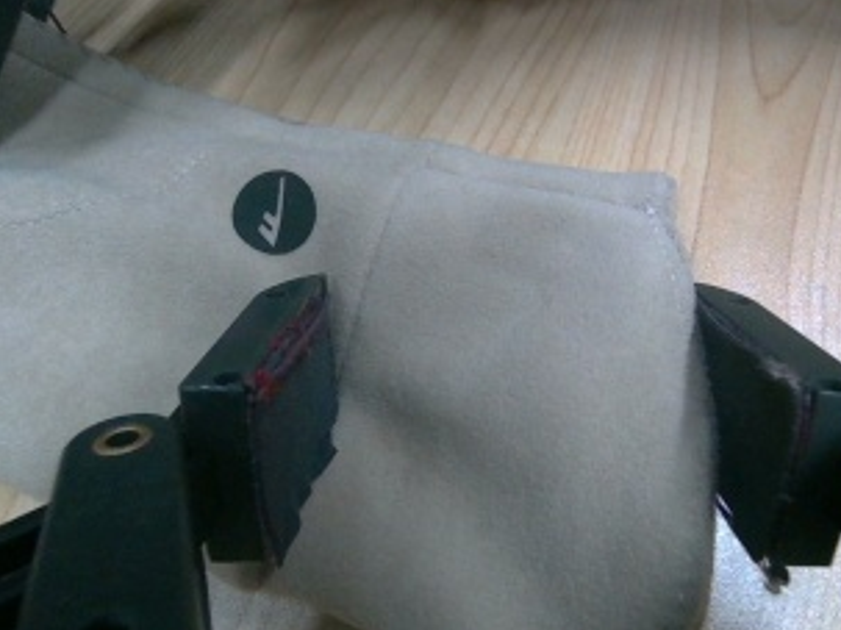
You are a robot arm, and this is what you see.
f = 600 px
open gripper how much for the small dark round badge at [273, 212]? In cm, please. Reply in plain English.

The small dark round badge at [273, 212] has a width of 1.6cm.

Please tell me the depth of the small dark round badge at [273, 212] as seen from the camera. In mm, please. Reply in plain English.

The z-distance from the camera to the small dark round badge at [273, 212] is 113mm.

